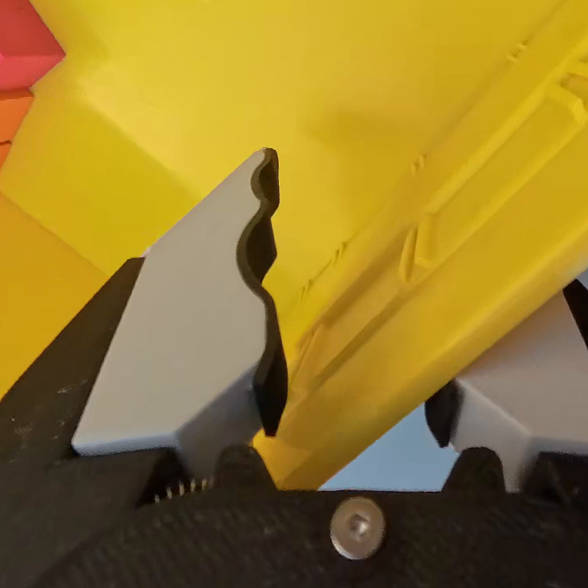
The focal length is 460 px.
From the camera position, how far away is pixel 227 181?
0.119 meters

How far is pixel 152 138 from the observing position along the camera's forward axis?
0.623ft

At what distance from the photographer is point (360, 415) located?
0.282 feet

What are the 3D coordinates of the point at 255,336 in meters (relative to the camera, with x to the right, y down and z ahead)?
(-0.006, 0.006, 0.082)

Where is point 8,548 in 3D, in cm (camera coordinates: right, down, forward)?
(-3.1, 2.7, 6.3)

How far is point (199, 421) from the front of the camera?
0.071 m

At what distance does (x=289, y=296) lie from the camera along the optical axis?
0.208m

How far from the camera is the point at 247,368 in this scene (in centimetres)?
7.7

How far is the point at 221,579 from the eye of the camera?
54 mm

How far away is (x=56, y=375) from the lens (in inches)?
3.17

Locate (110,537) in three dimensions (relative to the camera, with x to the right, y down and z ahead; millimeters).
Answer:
(-19, 25, 59)

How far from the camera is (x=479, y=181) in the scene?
0.094 meters
